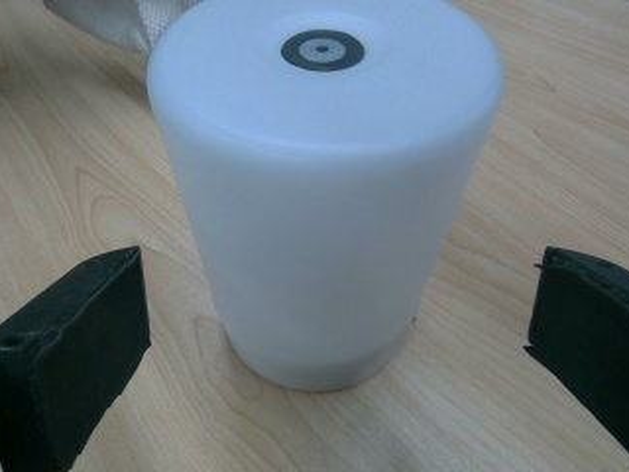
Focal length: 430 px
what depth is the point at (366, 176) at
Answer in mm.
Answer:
84 millimetres
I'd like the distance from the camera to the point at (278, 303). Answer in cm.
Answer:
11.9 centimetres
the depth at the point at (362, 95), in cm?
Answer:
9.1 centimetres
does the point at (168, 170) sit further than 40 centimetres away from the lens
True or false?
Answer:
false
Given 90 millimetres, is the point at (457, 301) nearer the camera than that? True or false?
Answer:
false
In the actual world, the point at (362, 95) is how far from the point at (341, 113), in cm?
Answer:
0.8 centimetres
